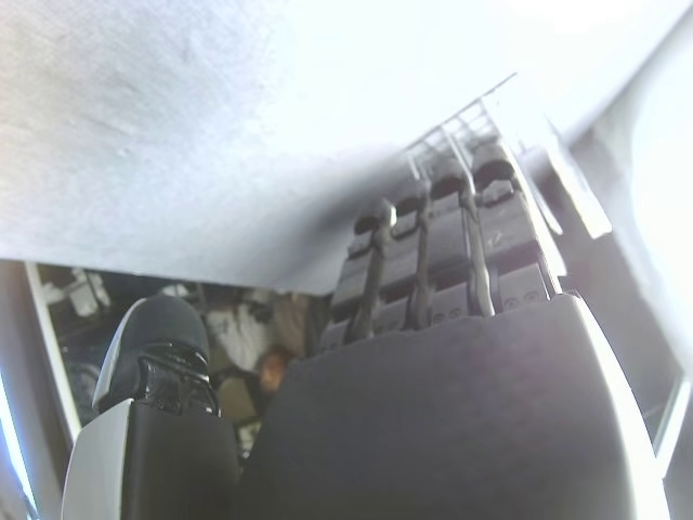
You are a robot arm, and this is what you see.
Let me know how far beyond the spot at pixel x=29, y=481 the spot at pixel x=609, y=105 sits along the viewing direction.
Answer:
0.098 metres
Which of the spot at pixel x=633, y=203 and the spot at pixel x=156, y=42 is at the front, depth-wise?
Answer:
the spot at pixel x=156, y=42
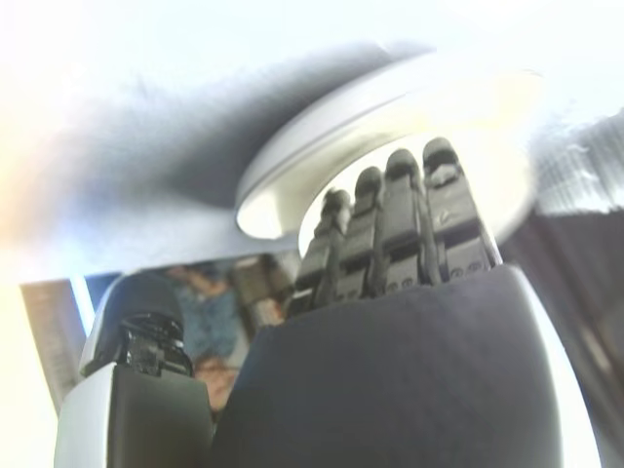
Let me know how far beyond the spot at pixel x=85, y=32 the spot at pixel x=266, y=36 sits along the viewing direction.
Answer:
0.025 metres
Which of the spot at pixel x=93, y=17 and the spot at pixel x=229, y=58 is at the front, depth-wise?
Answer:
the spot at pixel x=93, y=17
